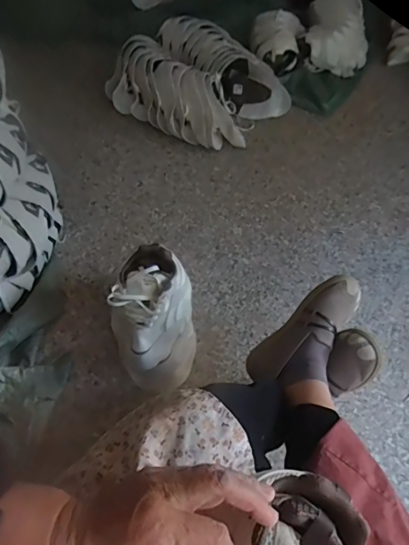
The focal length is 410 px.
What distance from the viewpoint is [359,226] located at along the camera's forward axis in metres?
1.072

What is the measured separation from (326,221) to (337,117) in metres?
0.441

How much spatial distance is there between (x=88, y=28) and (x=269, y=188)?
3.161ft

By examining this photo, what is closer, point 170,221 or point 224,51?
point 170,221

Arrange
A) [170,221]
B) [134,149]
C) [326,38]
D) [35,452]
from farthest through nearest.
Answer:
[326,38] > [134,149] > [170,221] > [35,452]

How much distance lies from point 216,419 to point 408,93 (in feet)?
4.737

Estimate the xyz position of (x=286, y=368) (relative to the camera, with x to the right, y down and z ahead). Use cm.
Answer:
(13.4, 15.7, 67.7)

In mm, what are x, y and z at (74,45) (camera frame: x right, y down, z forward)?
(-462, -808, 1475)

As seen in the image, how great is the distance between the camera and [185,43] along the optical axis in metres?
1.281

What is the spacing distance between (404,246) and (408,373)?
0.340 m

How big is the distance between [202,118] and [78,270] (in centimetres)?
53.8

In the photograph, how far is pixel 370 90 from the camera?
1413 millimetres

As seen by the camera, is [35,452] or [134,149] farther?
[134,149]

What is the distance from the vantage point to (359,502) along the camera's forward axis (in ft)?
1.332

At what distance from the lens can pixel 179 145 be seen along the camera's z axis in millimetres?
1188

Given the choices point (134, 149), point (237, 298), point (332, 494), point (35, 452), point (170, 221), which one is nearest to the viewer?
point (332, 494)

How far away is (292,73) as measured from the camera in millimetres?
1367

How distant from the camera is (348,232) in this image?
106.1 cm

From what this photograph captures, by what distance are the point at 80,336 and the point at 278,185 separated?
0.650 metres

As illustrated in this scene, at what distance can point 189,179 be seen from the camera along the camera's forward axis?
3.702 feet

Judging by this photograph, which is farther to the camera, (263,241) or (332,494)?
(263,241)

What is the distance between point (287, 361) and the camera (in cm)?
68.3

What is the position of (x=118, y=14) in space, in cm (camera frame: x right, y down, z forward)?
(-32.0, -95.8, 153.9)
